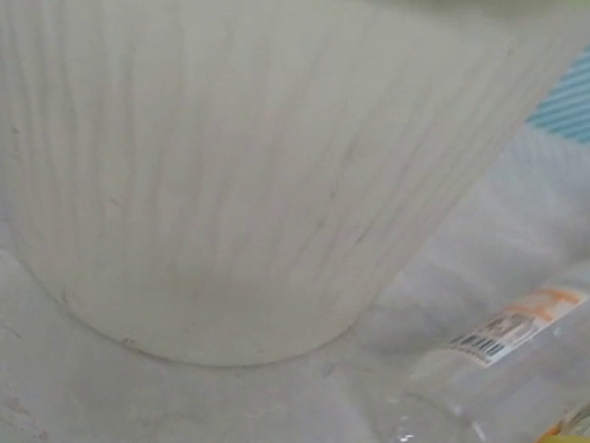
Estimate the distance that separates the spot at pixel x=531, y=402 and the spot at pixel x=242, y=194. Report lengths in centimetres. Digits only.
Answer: 16
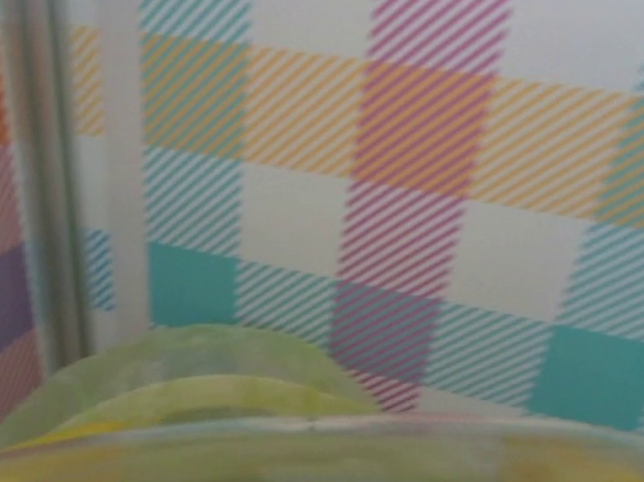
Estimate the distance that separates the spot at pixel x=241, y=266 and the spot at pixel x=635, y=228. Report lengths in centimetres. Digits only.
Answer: 30
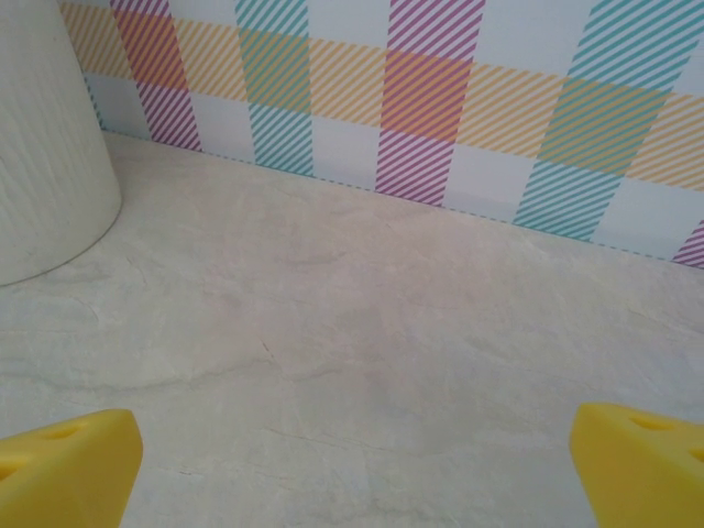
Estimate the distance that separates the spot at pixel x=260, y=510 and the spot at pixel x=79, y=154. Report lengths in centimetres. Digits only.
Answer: 36
